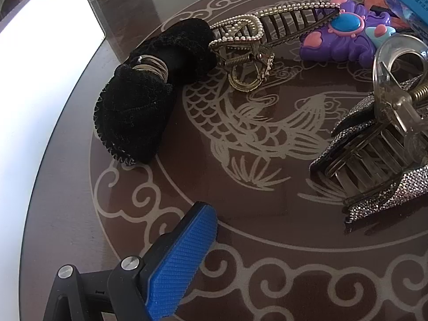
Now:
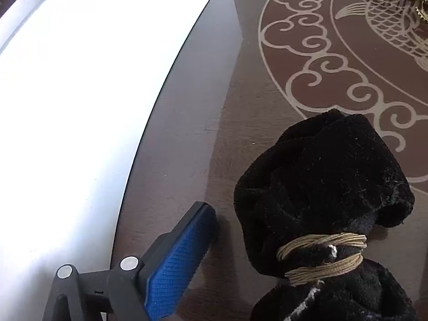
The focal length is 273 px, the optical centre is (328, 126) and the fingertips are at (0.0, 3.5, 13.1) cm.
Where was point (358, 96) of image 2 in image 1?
[139, 200]
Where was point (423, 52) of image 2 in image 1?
[226, 129]
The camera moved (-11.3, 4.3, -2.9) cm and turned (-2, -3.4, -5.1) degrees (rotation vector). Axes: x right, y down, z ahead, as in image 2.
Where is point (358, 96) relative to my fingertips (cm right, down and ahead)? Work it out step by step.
Same point in image 1: (139, 200)
Lens distortion: too large to triangulate
Depth ≈ 15.3 cm
Right of the camera = (x - centre x) · depth / focal length = (358 - 328) · 15.3 / 273 = 1.7 cm
Down from the camera = (y - centre y) · depth / focal length = (96 - 126) · 15.3 / 273 = -1.7 cm
Offset = (right, down, depth) - fingertips = (1.7, -1.7, 15.3) - (0.0, 3.5, 13.1) = (1.7, -5.2, 2.2) cm
If I closed now, would that point be between the fingertips? no
